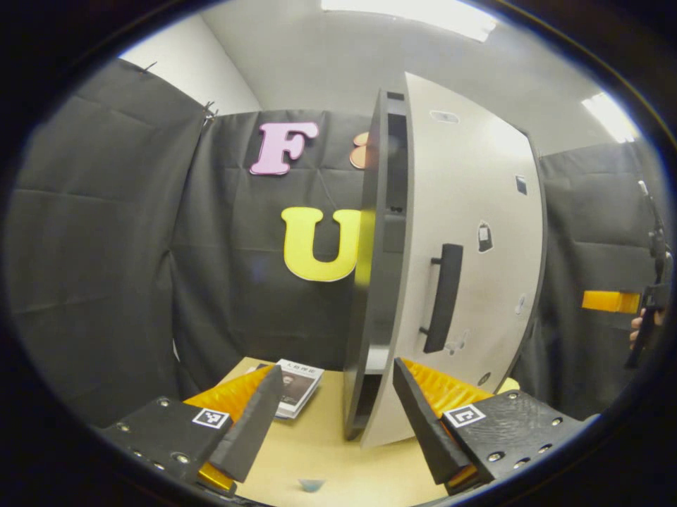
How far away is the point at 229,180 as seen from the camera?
910mm

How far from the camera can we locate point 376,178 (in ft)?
1.279

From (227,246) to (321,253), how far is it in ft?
1.357

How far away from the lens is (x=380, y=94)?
0.372 m

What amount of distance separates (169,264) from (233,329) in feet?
1.463

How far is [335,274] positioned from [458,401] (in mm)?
803

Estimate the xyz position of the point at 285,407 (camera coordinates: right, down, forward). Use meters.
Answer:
(-0.143, 0.479, 0.468)

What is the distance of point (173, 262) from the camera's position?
0.830 metres

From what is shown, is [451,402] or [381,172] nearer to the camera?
[451,402]

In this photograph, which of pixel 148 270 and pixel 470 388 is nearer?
pixel 470 388

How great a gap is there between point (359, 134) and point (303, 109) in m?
0.357

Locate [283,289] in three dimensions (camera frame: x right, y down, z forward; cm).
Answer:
(-22.4, 16.7, 88.2)

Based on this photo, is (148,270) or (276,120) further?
(276,120)

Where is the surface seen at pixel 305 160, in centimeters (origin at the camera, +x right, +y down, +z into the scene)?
(-15.2, -48.2, 94.3)

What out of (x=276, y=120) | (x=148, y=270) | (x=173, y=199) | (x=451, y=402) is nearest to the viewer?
(x=451, y=402)

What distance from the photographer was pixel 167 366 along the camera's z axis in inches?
25.87

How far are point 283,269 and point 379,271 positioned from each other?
59.4 cm

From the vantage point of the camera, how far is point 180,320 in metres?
0.821

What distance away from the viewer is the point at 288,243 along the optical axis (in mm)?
897

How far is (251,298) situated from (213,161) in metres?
0.778

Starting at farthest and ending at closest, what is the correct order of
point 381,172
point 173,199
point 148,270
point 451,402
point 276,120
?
point 276,120
point 173,199
point 148,270
point 381,172
point 451,402

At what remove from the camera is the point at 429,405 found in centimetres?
8.0

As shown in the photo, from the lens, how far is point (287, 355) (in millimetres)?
874
